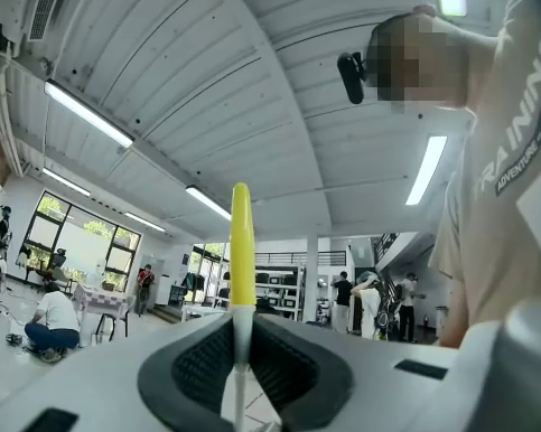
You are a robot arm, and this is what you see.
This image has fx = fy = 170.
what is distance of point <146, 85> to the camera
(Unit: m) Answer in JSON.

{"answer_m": 1.20}

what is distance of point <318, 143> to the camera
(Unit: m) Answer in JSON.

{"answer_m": 1.95}

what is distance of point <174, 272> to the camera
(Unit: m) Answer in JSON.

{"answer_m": 4.16}

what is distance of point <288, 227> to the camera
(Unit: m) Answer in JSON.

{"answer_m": 4.16}

